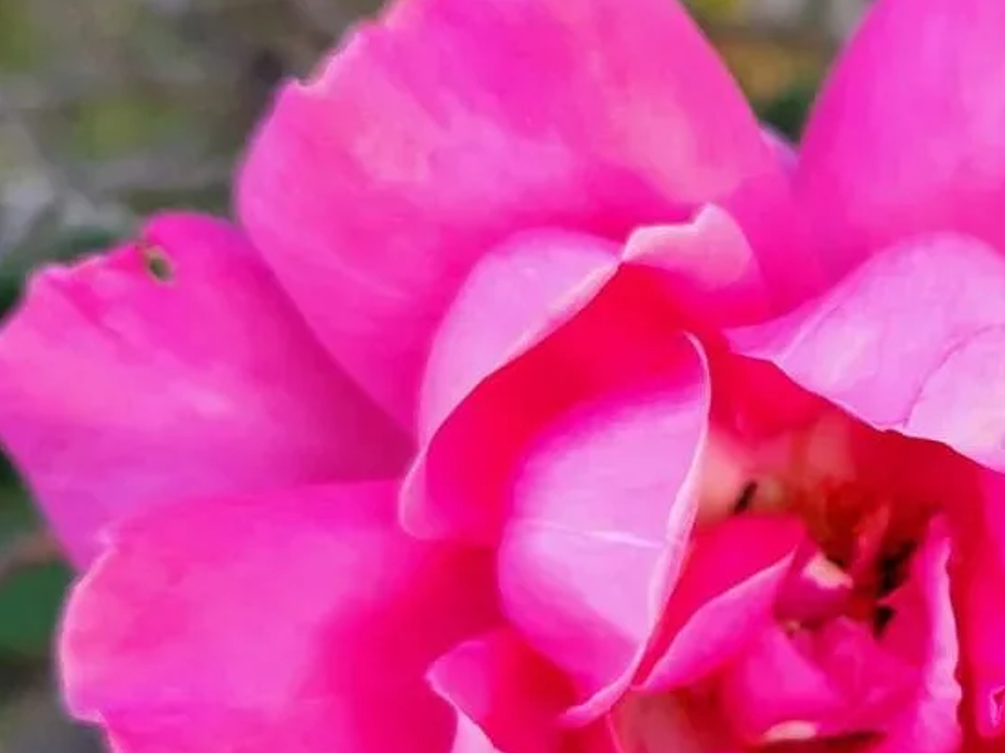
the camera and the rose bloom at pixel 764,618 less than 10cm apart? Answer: no
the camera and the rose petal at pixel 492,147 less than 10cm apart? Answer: no
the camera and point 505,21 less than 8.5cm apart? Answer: no
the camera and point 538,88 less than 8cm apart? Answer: no
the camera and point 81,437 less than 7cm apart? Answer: no
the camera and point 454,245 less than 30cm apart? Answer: yes
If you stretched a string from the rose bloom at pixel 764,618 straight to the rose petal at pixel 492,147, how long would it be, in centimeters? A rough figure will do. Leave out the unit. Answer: 3
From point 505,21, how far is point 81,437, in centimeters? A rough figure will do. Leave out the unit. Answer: 4
